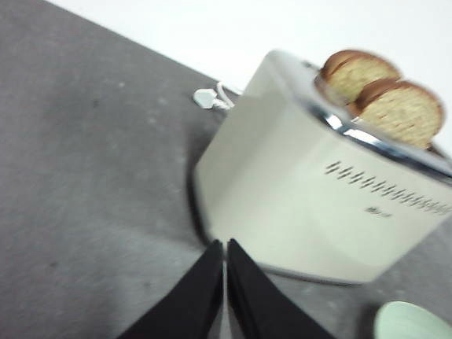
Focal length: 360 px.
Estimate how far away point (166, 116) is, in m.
0.541
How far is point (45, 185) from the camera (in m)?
0.323
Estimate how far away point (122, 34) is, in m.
0.698
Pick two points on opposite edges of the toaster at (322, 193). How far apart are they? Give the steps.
True size ≈ 25.1 cm
Opposite edges: (220, 125), (408, 250)
Size in pixels = √((408 - 220)² + (250 - 125)²) = 226 px
